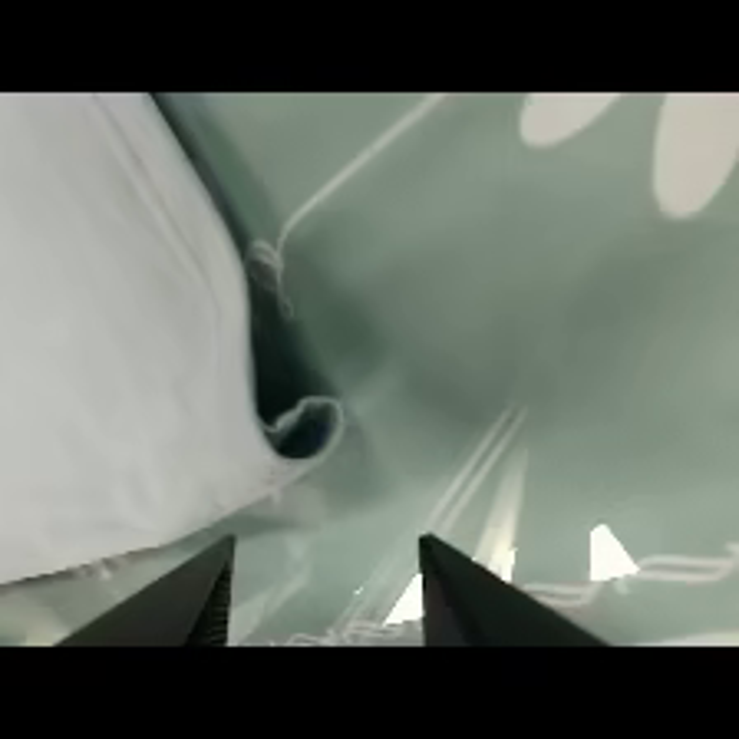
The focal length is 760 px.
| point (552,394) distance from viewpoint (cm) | 17.9 |
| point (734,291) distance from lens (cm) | 14.6 |
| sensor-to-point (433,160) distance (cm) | 16.3 |
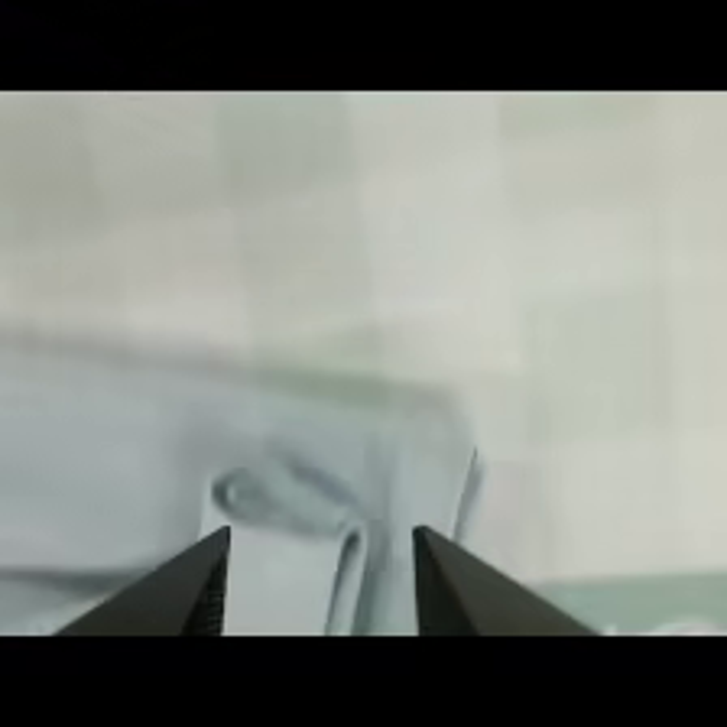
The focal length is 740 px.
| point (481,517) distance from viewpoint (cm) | 23.5 |
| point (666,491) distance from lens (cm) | 22.3 |
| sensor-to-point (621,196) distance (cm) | 20.9 |
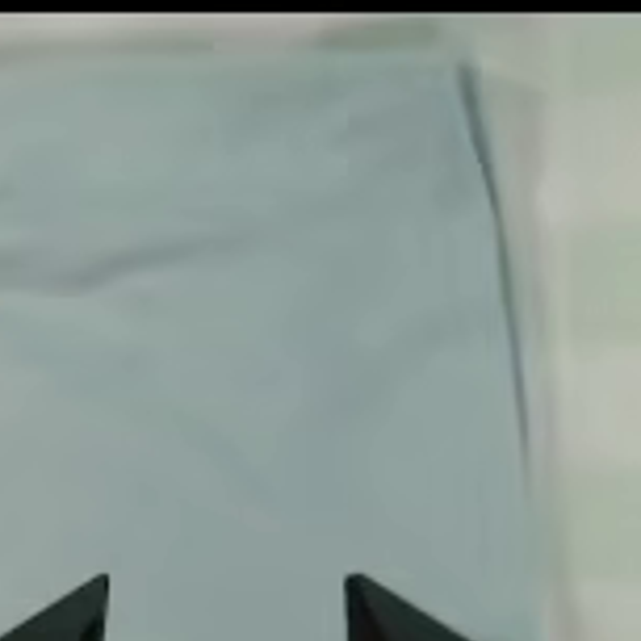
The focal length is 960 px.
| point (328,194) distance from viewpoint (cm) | 33.4 |
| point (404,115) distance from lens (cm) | 32.0 |
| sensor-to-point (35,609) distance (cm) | 41.1 |
